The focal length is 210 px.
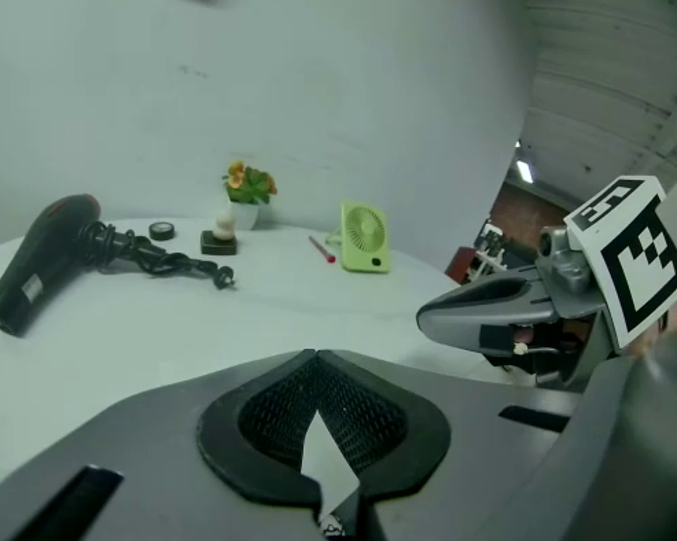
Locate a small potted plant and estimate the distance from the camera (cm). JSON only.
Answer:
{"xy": [250, 184], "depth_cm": 37.6}

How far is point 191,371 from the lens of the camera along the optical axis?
0.576 feet

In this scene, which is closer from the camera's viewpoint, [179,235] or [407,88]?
[179,235]

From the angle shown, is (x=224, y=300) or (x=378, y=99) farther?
(x=378, y=99)

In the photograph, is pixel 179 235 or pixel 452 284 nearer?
pixel 179 235

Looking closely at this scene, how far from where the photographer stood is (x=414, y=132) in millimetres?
614

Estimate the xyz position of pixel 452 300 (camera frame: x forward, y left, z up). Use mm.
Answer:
(164, -94, -25)

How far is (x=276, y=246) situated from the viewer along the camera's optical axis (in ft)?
1.437

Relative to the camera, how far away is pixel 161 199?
34.4 cm

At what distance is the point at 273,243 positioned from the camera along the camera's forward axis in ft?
1.464

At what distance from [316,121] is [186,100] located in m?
0.305

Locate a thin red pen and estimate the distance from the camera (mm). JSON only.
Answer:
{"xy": [322, 250], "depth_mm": 488}

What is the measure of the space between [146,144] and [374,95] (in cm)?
58.8

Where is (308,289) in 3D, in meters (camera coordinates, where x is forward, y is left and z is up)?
(0.364, 0.053, -0.033)

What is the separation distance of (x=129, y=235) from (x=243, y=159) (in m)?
0.294

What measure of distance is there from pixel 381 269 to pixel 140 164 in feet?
1.925

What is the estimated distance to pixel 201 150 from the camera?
1.103ft

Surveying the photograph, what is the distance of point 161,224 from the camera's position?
31.2 centimetres

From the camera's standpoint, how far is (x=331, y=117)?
45.0 centimetres
